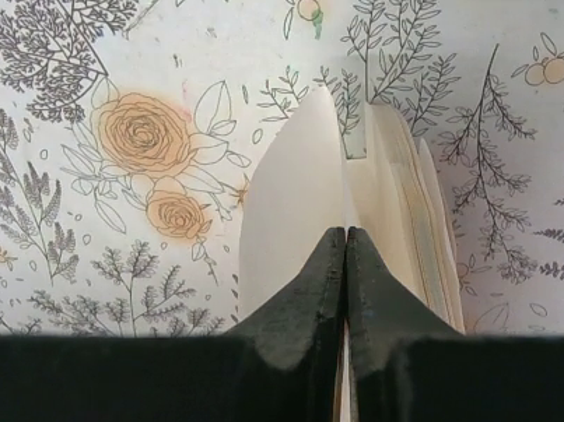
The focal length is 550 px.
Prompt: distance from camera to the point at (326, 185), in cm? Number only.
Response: 16.2

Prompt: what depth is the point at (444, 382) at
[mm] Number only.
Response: 32

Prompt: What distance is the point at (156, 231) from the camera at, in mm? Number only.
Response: 264

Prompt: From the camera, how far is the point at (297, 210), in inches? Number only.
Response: 6.7

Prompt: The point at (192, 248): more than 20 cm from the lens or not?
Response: yep

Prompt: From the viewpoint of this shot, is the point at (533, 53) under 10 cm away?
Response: nope

